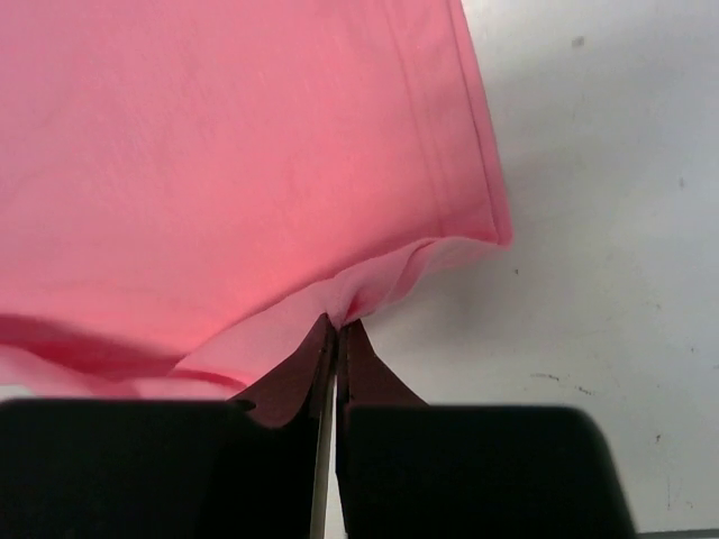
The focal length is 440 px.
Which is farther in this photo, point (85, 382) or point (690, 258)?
point (85, 382)

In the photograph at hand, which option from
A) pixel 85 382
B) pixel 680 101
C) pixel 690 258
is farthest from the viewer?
pixel 85 382

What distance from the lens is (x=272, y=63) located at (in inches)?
7.24

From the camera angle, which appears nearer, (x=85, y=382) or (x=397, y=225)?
(x=397, y=225)

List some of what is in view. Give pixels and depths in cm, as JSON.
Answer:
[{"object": "pink hem", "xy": [360, 294], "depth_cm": 15.2}]

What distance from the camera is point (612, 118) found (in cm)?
17.4

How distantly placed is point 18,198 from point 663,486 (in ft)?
1.332

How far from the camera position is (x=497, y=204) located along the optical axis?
198 mm

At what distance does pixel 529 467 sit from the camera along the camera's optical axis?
0.031 meters

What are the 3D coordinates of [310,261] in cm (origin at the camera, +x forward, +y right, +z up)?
(22.6, -2.5, 0.8)

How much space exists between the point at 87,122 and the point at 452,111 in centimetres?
17.2

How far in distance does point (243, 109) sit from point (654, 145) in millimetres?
174

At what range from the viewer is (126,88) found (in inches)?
7.82

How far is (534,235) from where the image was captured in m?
0.202

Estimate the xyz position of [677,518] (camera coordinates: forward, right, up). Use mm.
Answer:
(272, 199, -151)

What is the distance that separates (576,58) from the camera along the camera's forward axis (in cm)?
16.7

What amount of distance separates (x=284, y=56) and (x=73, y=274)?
0.175 m

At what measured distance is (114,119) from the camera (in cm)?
20.7
